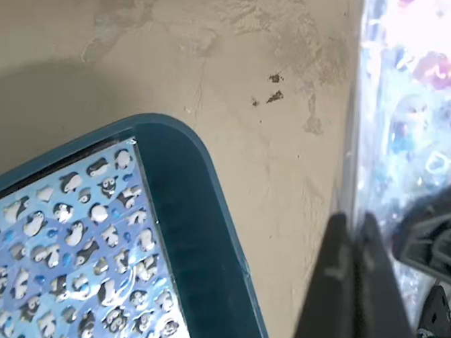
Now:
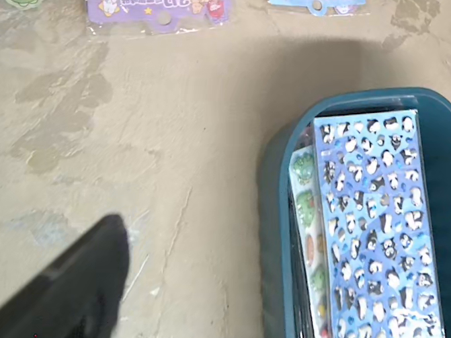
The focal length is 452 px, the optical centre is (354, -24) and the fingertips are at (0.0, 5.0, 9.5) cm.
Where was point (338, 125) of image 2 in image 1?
[5, 211]
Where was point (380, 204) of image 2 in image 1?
[94, 275]
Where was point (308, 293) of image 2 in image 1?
out of view
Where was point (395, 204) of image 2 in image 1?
[118, 263]
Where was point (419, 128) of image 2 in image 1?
[140, 158]
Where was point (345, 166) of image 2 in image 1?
[28, 259]
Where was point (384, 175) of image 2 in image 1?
[96, 237]
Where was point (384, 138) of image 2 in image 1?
[90, 191]
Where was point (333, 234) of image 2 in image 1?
out of view
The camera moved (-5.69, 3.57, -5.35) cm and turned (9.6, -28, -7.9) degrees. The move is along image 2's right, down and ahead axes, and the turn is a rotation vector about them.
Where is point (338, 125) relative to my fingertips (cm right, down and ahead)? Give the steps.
Match in image 1: (5, 211)
Lens distortion: small
Corrected for the turn = (5, 211) rotated by (-9.6, 28, 7.9) degrees = (235, 219)
Parallax in x = 235 - 338 = -103 px
Pixels from centre = 235 - 354 = -119 px
Depth = (focal length * move right - pixels from centre * move ahead) / parallax = (452 * (-5.69) - (-119) * (-5.35)) / (-103) = (-2571.88 - 636.65) / (-103) = -3208.53 / (-103) = 31.2 cm
Right of the camera: about -1.1 cm
Down from the camera: about 9.7 cm
From the fingertips = (right, down, depth) - fingertips = (-1.1, 9.7, 31.2) - (0.0, 5.0, 9.5) = (-1.1, 4.7, 21.7) cm
Between the fingers? no
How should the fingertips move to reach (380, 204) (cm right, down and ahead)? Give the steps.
Match in image 1: (94, 275)
Lens distortion: small
Corrected for the turn = (94, 275) rotated by (-9.6, 28, 7.9) degrees = (285, 311)
Parallax in y = 311 - 204 = 107 px
Pixels from centre = 311 - (-24) = 335 px
Depth = (focal length * move down - pixels from centre * move ahead) / parallax = (452 * 3.57 - 335 * (-5.35)) / 107 = (1613.64 - (-1792.25)) / 107 = 3405.89 / 107 = 31.8 cm
Right of the camera: about 1.8 cm
Down from the camera: about 15.1 cm
From the fingertips = (right, down, depth) - fingertips = (1.8, 15.1, 31.8) - (0.0, 5.0, 9.5) = (1.8, 10.1, 22.3) cm
Between the fingers? no
